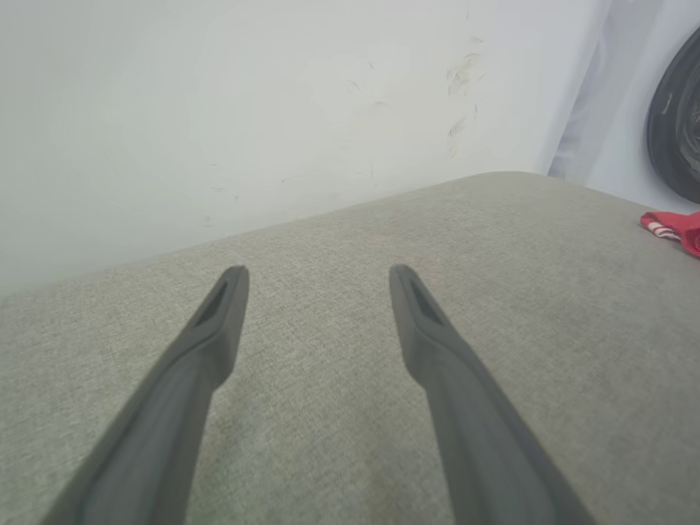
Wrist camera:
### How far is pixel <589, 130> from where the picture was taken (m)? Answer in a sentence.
The estimated depth of pixel <589, 130> from the camera is 0.819 m.

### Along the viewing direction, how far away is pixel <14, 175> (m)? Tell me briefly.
The camera depth at pixel <14, 175> is 0.284 m.

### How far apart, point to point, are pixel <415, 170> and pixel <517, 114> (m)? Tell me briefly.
The distance separating pixel <415, 170> and pixel <517, 114> is roughly 0.300 m.

